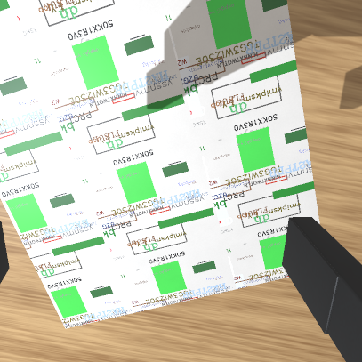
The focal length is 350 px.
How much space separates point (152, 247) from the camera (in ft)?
0.84

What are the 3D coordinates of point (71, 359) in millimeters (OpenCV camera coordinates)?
(-95, 151, 293)

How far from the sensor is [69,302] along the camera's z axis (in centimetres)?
27.0

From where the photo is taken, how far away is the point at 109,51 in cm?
20.2

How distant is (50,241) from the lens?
248 millimetres

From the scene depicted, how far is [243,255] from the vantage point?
265 millimetres

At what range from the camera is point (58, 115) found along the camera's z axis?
0.700 ft

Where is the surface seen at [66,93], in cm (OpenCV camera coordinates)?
(-7.2, -5.4, 20.9)

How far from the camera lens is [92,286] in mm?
266

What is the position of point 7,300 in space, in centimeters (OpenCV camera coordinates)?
(-13.8, 9.4, 26.5)

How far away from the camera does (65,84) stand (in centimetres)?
20.6

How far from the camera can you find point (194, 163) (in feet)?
0.77
